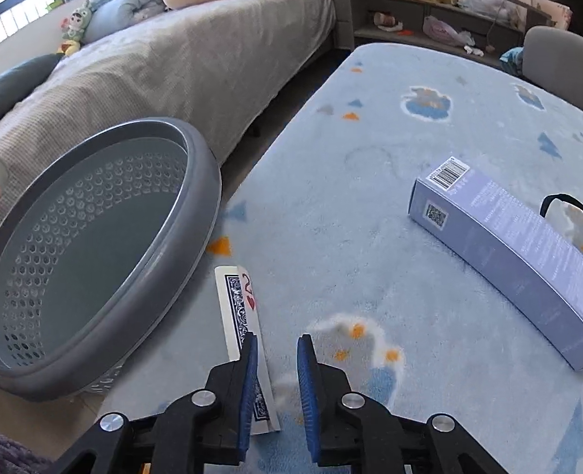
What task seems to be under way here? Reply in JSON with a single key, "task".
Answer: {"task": "handling items on a table, possibly picking one up with a gripper"}
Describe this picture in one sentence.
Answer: A dark gripper reaches over a pale patterned tabletop holding a grey basket, a thin white strip and a long lavender box, with a covered sofa behind.
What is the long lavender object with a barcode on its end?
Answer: A long narrow box
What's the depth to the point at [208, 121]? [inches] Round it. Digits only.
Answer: 28
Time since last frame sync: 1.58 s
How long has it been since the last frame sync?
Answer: It has been 1.58 s since the last frame sync.
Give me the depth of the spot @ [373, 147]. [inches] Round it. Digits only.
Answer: 9
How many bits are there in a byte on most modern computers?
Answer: Eight bits
